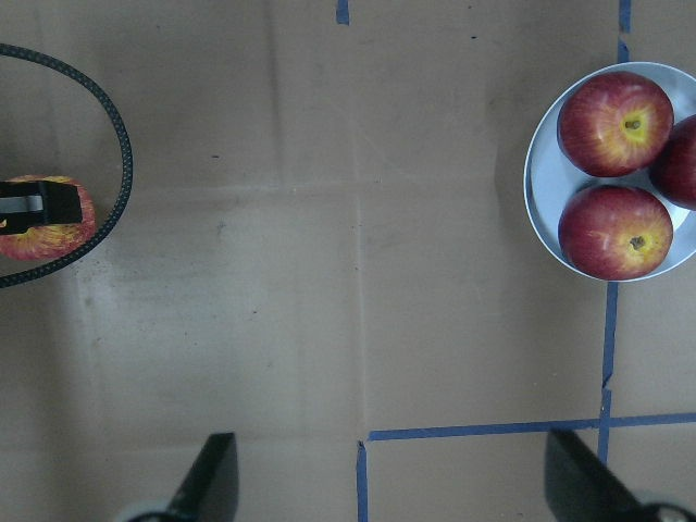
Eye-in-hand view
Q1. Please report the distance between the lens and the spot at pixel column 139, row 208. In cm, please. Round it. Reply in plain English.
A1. Approximately 44 cm.

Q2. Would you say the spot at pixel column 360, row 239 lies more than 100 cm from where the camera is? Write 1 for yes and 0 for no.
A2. 0

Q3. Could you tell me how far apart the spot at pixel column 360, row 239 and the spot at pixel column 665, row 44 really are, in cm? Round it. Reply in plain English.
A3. Roughly 30 cm.

